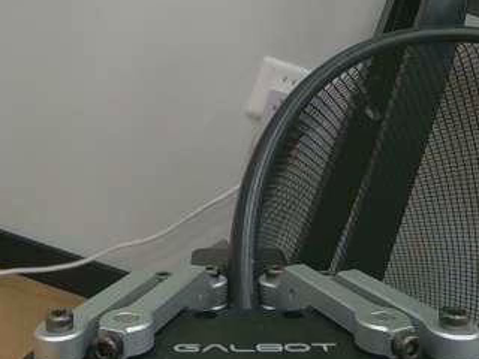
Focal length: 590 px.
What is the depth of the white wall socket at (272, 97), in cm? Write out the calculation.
Real span ≈ 8.3 cm
Endpoints: (264, 120), (286, 63)
Apparent span = √((286 − 264)² + (120 − 63)²) = 61 px
Distance from the camera = focal length × real span / apparent span = 590 × 8.3 / 61 = 80.3 cm
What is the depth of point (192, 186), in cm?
85.5
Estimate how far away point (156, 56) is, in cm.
82.2
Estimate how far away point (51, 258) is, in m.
0.886
